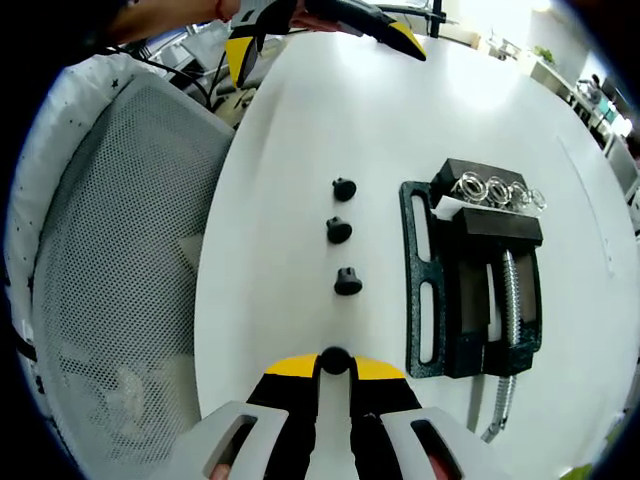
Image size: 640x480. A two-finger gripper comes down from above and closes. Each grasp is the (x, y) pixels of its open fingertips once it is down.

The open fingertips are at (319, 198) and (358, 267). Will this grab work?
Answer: No

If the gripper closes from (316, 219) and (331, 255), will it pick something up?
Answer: No

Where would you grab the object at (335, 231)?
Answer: [[312, 234], [366, 225]]

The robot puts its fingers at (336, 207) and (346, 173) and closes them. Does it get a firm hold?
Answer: Yes

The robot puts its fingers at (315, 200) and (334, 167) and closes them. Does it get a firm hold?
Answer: No

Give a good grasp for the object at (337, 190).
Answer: [[331, 208], [354, 175]]

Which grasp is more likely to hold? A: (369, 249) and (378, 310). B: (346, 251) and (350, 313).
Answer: B

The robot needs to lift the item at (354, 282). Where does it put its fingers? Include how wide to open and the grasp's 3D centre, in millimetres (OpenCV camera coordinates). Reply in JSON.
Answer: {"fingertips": [[344, 247], [352, 317]], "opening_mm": 49, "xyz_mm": [12, 18, 144]}

